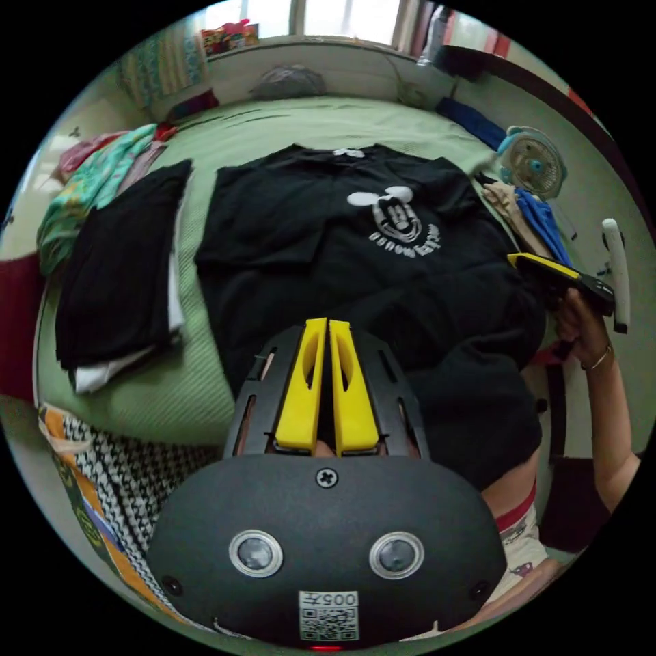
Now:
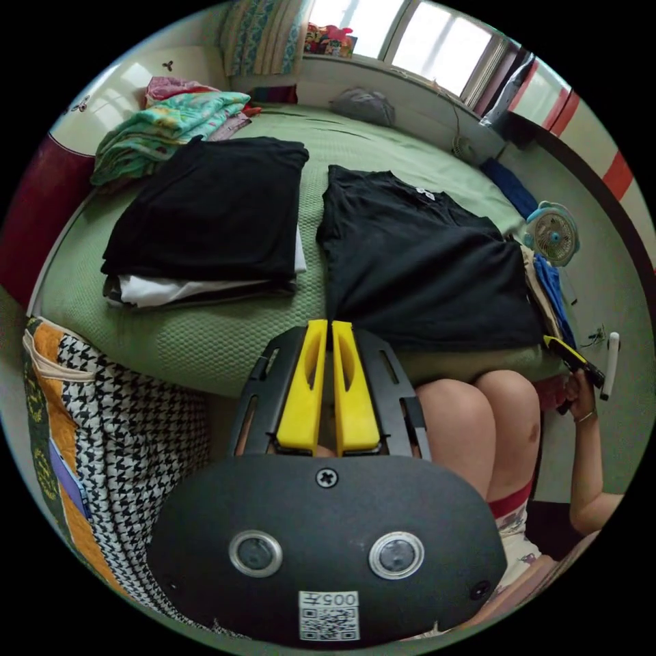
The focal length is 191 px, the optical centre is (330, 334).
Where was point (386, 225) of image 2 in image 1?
[279, 219]
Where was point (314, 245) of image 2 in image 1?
[195, 284]
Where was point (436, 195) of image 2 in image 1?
[366, 150]
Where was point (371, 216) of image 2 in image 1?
[259, 214]
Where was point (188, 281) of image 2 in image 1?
[110, 361]
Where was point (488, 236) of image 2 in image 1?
[446, 181]
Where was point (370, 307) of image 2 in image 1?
[259, 341]
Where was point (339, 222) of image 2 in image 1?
[215, 244]
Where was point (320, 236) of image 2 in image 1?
[202, 267]
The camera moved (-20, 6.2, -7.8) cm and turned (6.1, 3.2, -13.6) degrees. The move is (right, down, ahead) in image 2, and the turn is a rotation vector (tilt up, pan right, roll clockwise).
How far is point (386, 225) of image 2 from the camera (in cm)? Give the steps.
In image 1: (279, 219)
Lens distortion: too large to triangulate
Estimated depth ≈ 41.3 cm
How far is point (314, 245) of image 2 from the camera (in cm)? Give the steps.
In image 1: (195, 284)
Lens distortion: too large to triangulate
Estimated depth ≈ 36.3 cm
